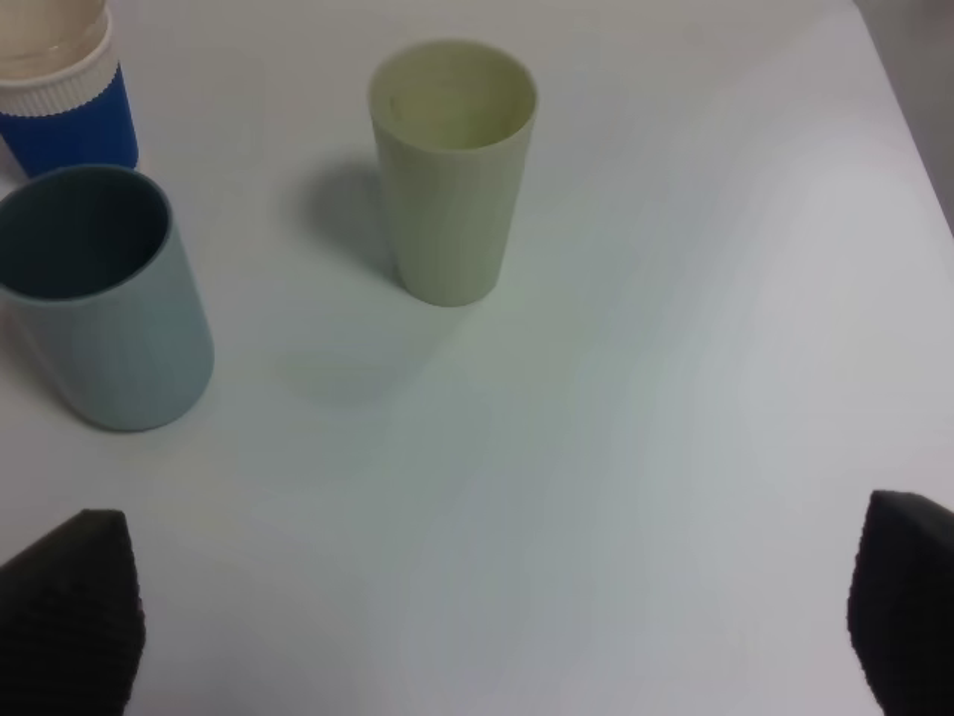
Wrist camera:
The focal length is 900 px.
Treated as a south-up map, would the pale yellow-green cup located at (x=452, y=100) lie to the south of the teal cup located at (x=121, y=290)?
yes

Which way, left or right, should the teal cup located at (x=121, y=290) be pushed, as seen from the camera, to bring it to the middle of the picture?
right

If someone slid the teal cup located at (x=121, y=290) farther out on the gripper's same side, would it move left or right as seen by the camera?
left

